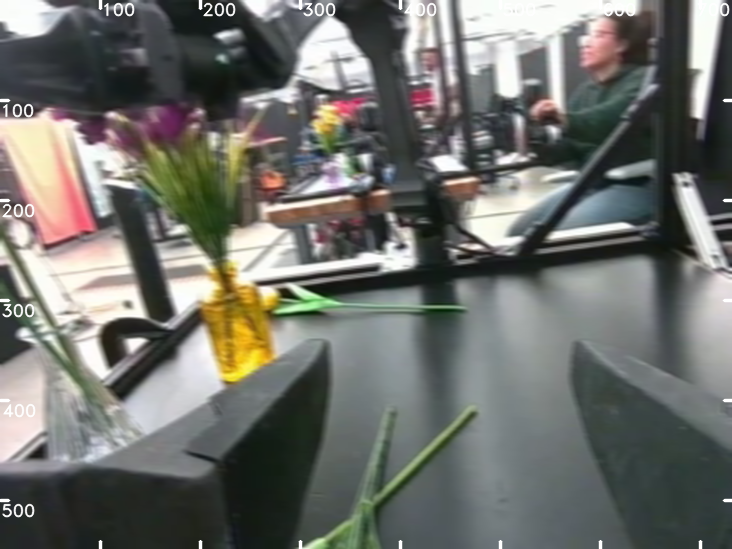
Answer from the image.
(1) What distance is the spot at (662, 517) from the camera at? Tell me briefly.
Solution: Roughly 0.07 m.
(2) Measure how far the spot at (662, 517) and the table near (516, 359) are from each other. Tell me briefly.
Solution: Around 0.43 m, point to point.
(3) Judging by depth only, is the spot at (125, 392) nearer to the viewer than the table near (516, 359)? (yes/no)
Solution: No.
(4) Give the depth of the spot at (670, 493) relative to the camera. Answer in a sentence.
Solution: The camera is 0.07 m from the spot at (670, 493).
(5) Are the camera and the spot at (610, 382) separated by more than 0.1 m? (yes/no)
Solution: No.
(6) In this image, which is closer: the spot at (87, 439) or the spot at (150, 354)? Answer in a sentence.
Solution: It looks like the spot at (87, 439) is nearer.
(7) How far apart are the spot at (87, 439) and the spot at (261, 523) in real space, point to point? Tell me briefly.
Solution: Straight line: 0.35 m.
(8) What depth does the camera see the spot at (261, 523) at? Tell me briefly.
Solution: About 0.07 m.
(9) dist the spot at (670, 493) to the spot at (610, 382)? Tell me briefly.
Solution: Roughly 0.02 m.
